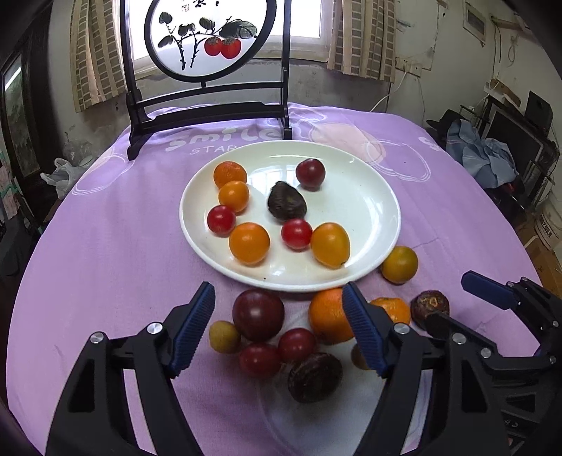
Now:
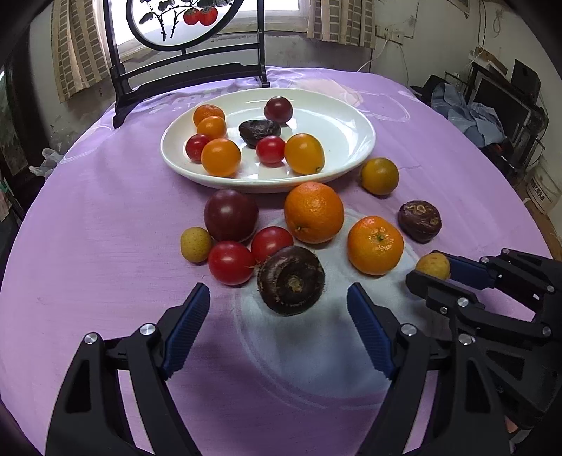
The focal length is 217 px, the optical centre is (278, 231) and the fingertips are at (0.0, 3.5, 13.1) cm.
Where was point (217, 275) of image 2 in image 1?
[246, 371]
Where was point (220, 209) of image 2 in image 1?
[249, 311]
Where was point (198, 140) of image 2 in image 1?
[220, 214]
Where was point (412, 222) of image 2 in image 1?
[422, 316]
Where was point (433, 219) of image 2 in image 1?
[443, 312]
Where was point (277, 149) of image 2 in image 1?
[304, 236]
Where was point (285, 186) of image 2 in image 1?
[312, 289]
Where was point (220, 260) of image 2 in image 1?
[250, 361]
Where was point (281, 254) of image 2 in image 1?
[307, 362]
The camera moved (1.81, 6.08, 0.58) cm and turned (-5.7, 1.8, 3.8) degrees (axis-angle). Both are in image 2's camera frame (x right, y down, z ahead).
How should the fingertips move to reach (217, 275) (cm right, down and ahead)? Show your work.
Match in image 1: (246, 371)
Lens distortion: too large to triangulate
Depth ≈ 13.3 cm
Right of the camera ≈ -3.9 cm
Down from the camera ≈ 2.9 cm
From the fingertips = (right, down, depth) − fingertips = (-3.9, 2.9, 13.3) − (0.0, 3.5, 13.1) = (-3.9, -0.6, 0.2) cm
Between the fingers? maybe
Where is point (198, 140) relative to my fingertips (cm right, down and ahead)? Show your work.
Match in image 1: (220, 214)
Lens distortion: too large to triangulate
Depth ≈ 20.1 cm
Right of the camera ≈ -8.3 cm
Down from the camera ≈ -9.5 cm
From the fingertips = (right, down, depth) − fingertips = (-8.3, -9.5, 20.1) − (0.0, 3.5, 13.1) = (-8.3, -13.0, 7.0) cm
Between the fingers? no
